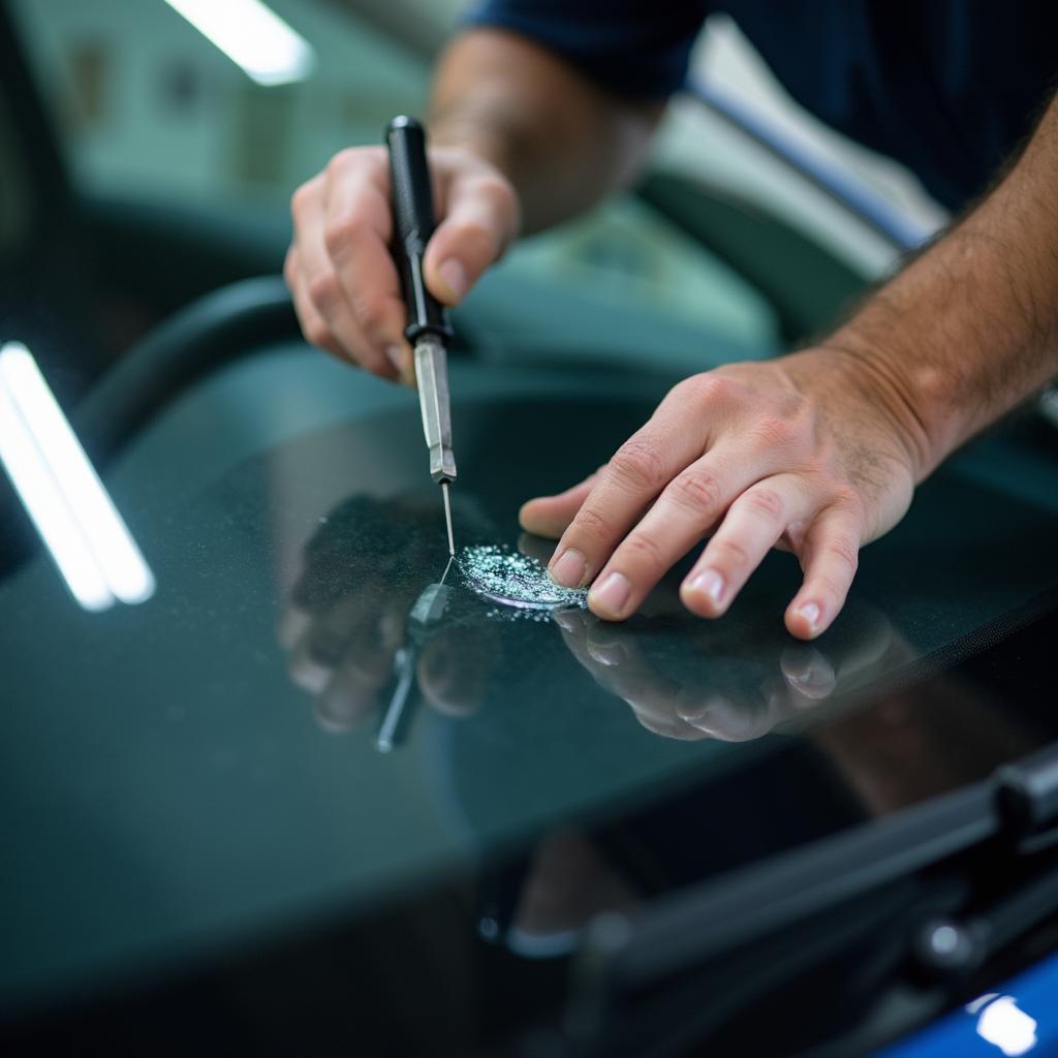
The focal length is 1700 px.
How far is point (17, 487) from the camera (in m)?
0.588
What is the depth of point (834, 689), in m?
0.512
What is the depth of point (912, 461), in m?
0.617
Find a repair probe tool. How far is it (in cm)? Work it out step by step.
Position in the image: (417, 294)
Opposite edges: (402, 117), (453, 552)
Size in pixels = sqrt((453 - 402)^2 + (552 - 117)^2) = 438 px
True size ≈ 17.5 cm
Distance = focal length * true size / size in pixels = 1700 * 17.5 / 438 = 67.9 cm
